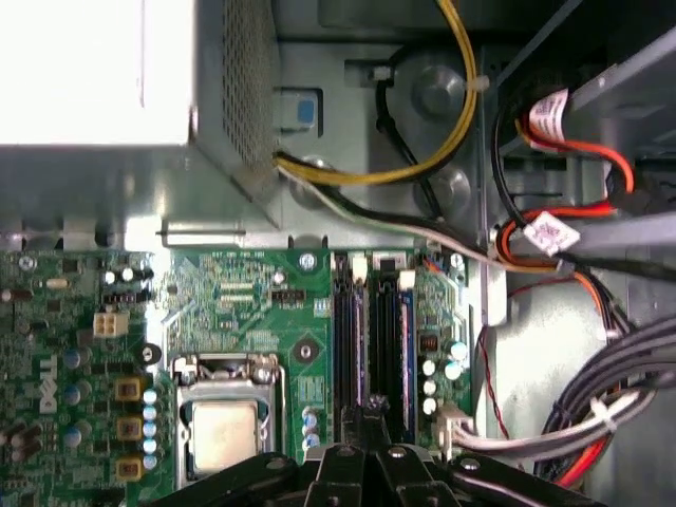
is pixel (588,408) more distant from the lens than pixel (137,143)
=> Yes
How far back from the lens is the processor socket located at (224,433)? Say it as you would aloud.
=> One hundred ninety-three millimetres
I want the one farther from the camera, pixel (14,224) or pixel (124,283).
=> Pixel (124,283)
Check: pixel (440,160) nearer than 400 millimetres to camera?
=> Yes
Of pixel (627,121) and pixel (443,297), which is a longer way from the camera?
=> Pixel (443,297)
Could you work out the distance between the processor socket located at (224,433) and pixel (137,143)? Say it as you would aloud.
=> One hundred sixty-six millimetres
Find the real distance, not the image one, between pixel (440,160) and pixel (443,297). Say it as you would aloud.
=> Sixty-eight millimetres
